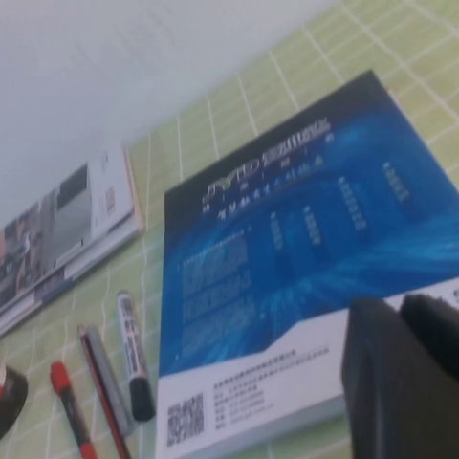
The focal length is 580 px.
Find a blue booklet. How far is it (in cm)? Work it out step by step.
Location: (299, 239)
Edge pixels: (160, 359), (452, 184)
Apparent size = sqrt((452 - 160)**2 + (359 - 184)**2) = 340 px
True size ~ 20.9 cm
Distance = focal length * true size / apparent size = 580 * 20.9 / 340 = 35.7 cm
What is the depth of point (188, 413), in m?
0.34
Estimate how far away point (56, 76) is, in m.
0.71
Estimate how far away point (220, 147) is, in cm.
59.4
